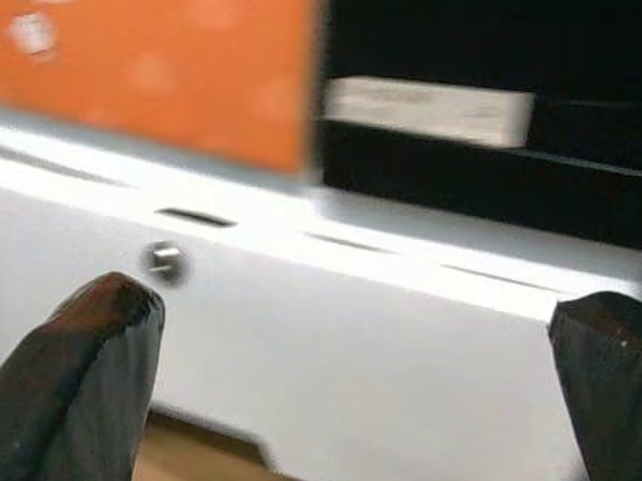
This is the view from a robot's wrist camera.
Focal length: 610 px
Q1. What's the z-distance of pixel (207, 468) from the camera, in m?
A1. 0.45 m.

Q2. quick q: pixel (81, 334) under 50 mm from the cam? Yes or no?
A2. No.

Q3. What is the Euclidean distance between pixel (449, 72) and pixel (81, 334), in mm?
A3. Around 166 mm, point to point.

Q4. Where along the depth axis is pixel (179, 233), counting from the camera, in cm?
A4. I'd estimate 26 cm.

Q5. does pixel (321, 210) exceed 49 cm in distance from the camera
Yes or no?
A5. No.

